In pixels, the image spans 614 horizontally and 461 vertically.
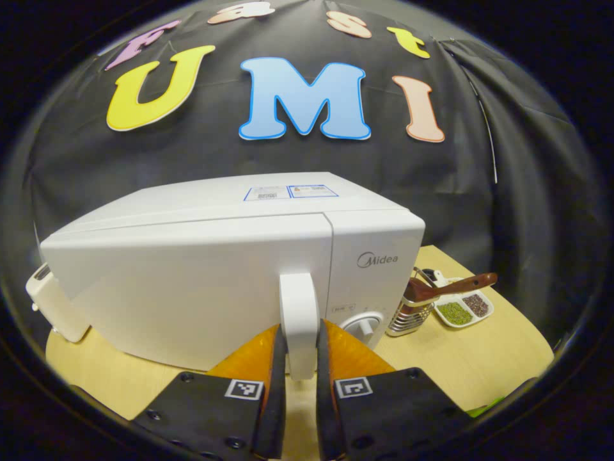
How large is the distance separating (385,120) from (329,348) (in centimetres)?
64.2

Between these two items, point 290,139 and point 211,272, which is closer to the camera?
point 211,272

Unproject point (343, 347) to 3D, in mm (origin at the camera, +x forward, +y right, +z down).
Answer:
(94, 20, 73)

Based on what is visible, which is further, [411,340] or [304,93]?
[304,93]

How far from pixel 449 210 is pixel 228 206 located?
705mm

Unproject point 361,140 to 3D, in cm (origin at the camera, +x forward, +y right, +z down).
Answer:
(50.6, 15.2, -28.4)

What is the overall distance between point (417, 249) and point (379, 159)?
48.0 cm

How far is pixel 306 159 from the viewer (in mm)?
497

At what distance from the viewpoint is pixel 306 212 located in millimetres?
138

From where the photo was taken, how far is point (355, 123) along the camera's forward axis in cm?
48.6

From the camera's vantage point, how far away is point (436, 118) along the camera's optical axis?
0.510 meters

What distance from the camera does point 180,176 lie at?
429mm

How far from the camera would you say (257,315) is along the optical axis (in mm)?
136

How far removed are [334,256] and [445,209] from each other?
25.70 inches

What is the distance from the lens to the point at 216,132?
1.363 ft

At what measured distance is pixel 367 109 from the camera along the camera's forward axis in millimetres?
475

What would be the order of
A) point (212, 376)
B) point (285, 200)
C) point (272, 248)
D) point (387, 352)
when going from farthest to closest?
point (387, 352)
point (285, 200)
point (272, 248)
point (212, 376)
